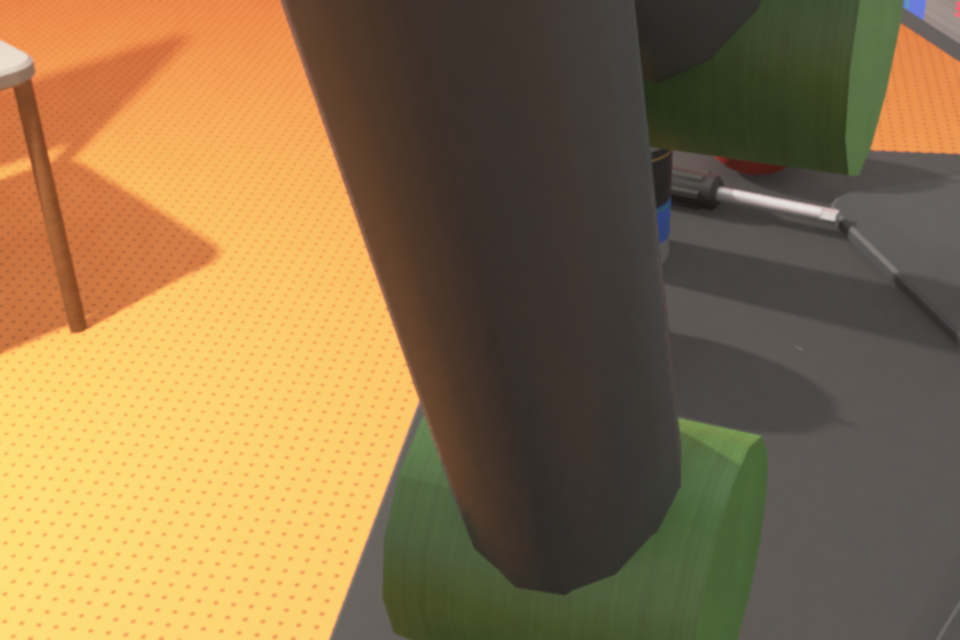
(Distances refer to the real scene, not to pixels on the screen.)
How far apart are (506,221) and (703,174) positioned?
0.61 meters

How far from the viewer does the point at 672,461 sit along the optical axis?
1.312ft

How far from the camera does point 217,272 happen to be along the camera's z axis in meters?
2.38

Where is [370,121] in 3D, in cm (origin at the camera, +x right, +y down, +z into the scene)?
(-2.2, -4.0, 27.6)

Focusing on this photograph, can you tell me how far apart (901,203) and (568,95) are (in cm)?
64.5

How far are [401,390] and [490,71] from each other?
180.6 centimetres

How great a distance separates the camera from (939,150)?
2679 mm

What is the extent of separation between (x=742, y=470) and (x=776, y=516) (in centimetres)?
22.2

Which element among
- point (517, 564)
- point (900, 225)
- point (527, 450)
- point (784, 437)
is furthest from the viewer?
point (900, 225)

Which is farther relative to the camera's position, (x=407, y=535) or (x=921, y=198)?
(x=921, y=198)

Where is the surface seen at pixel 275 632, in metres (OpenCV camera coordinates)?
(-0.244, 0.373, 1.640)

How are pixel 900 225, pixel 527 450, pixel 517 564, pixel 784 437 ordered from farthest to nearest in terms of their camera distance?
1. pixel 900 225
2. pixel 784 437
3. pixel 517 564
4. pixel 527 450

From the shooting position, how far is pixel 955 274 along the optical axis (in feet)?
2.60

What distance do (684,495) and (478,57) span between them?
195 mm

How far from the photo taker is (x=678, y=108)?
364mm

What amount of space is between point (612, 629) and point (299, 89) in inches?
108.64

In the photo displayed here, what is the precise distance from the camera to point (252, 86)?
3093 millimetres

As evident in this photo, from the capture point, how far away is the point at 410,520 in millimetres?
435

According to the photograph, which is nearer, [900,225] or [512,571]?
[512,571]

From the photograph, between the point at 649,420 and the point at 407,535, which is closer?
the point at 649,420

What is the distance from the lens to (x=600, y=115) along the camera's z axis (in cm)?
28.3

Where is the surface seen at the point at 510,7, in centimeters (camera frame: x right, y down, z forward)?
(0.6, -5.7, 25.1)

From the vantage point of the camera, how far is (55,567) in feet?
5.75
